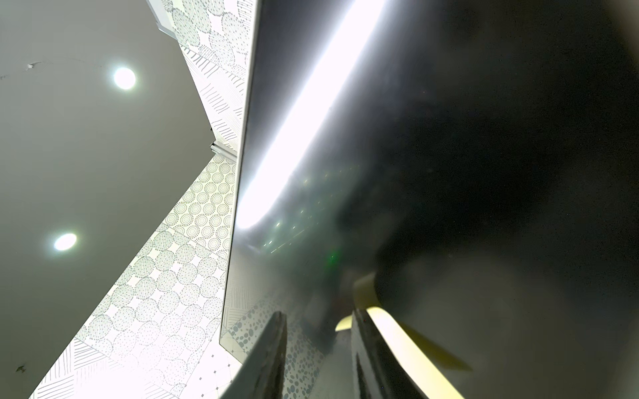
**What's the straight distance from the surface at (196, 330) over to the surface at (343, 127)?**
It comes to 0.862 meters.

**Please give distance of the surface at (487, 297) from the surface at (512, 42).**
Best guess: 0.074 meters.

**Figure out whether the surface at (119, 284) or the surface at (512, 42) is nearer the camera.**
The surface at (512, 42) is in front.

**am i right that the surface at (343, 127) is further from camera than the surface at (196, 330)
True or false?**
false

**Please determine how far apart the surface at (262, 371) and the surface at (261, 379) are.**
0.002 meters or so.

